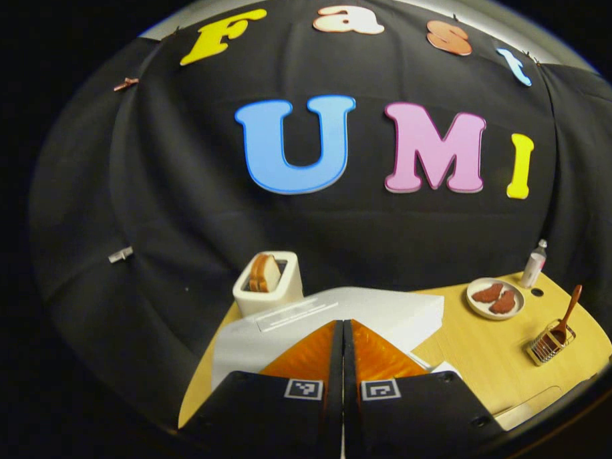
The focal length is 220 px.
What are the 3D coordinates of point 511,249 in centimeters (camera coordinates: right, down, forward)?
(84.0, 9.8, 57.2)

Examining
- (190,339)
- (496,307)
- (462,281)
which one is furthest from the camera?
(190,339)

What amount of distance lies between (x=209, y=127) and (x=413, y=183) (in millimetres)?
625

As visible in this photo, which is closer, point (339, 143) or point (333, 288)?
point (339, 143)

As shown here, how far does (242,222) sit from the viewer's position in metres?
0.616

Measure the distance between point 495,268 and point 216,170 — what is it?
110.6 centimetres

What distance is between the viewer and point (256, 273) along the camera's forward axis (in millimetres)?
439

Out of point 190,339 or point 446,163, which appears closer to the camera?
point 446,163

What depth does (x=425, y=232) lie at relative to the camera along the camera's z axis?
58.1 centimetres

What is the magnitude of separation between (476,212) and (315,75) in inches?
27.66

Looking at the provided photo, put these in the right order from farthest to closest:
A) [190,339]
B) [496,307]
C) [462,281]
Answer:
[190,339], [462,281], [496,307]

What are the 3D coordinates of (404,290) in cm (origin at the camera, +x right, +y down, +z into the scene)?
(33.8, 24.6, 66.1)

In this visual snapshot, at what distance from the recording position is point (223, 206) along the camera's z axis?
0.602 metres

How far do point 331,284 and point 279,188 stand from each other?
0.378 metres

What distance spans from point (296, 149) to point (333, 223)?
254 millimetres

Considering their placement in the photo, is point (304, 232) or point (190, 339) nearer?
point (304, 232)

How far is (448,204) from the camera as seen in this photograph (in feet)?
1.777

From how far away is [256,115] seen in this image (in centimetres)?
50.1

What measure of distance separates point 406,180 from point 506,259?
636mm

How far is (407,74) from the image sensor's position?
1.340 feet

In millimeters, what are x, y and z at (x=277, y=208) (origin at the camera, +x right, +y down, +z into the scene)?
(-81, -65, 594)

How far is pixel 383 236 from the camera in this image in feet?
1.960

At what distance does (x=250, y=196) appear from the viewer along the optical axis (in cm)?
58.7
